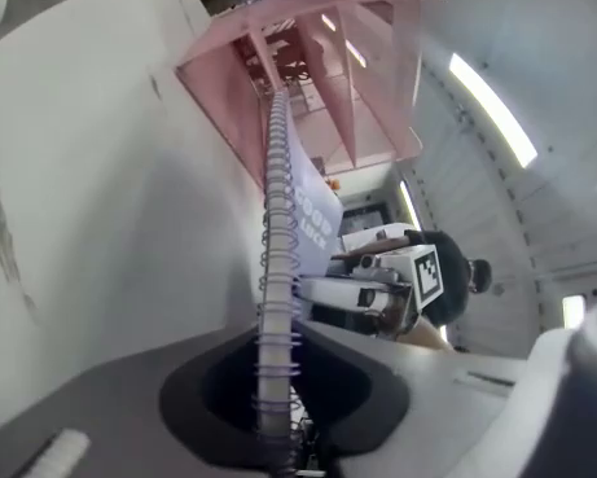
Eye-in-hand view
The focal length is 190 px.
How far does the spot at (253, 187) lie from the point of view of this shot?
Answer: 0.296 metres, roughly.
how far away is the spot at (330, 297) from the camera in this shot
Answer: The depth is 0.191 metres.
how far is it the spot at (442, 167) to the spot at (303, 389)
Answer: Approximately 3.738 metres.
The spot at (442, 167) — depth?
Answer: It's roughly 2.748 metres from the lens.
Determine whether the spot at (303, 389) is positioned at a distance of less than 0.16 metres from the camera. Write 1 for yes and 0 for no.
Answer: 1
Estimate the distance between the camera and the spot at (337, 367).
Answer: Maybe 0.074 metres.
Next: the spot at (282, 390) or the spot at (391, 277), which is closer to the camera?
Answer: It looks like the spot at (282, 390) is nearer.
